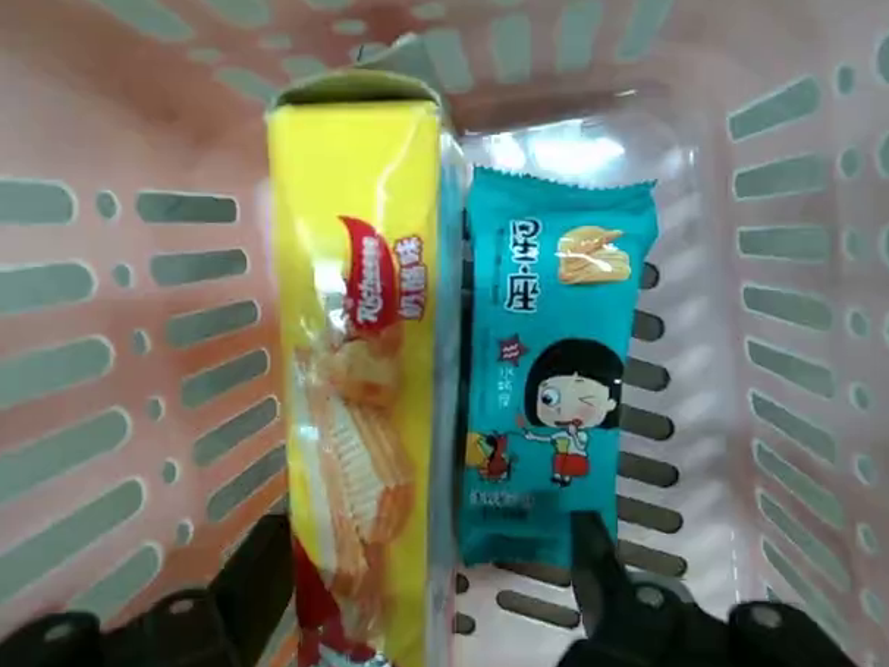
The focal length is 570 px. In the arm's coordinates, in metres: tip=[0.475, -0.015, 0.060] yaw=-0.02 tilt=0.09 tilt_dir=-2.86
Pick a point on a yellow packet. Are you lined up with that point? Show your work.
Yellow packet: at (363, 396)
Going straight down, the gripper lands at: (435, 523)
Offset right in the picture ≈ -0.007 m
Offset up in the picture ≈ 0.047 m
Picture right, in the arm's axes = (cos(yaw), sin(yaw)) = (cos(-0.02), sin(-0.02)) = (1.000, -0.020)
Picture up, in the arm's axes = (-sin(yaw), cos(yaw)) = (0.020, 1.000)
Move = offset right × picture right + offset up × picture up = -0.007 × (1.000, -0.020) + 0.047 × (0.020, 1.000) = (-0.006, 0.047) m
New position = tip + move = (0.475, -0.015) + (-0.006, 0.047) = (0.469, 0.032) m
Distance to move = √((-0.006)² + 0.047²) = 0.047 m
Lined up (within 0.02 m)? 0.047 ≥ 0.02, so no
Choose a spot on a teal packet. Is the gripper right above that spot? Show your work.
Teal packet: at (561, 381)
Going straight down, the gripper lands at: (435, 523)
Offset right in the picture ≈ 0.034 m
Offset up in the picture ≈ 0.036 m
Picture right, in the arm's axes = (cos(yaw), sin(yaw)) = (cos(-0.02), sin(-0.02)) = (1.000, -0.020)
Picture up, in the arm's axes = (-sin(yaw), cos(yaw)) = (0.020, 1.000)
Move = offset right × picture right + offset up × picture up = 0.034 × (1.000, -0.020) + 0.036 × (0.020, 1.000) = (0.035, 0.035) m
New position = tip + move = (0.475, -0.015) + (0.035, 0.035) = (0.510, 0.020) m
Distance to move = √(0.035² + 0.035²) = 0.049 m
Lined up (within 0.02 m)? 0.049 ≥ 0.02, so no
